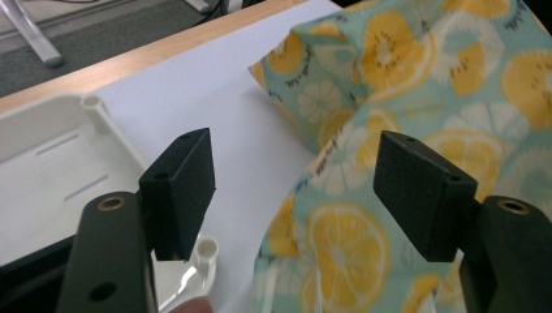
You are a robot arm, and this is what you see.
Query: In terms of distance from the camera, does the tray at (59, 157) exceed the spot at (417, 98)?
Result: yes
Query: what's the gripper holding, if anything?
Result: it isn't holding anything between its fingers.
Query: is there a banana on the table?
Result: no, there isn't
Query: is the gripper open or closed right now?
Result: it's open
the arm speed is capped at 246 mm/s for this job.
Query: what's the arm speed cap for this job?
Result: 246 mm/s
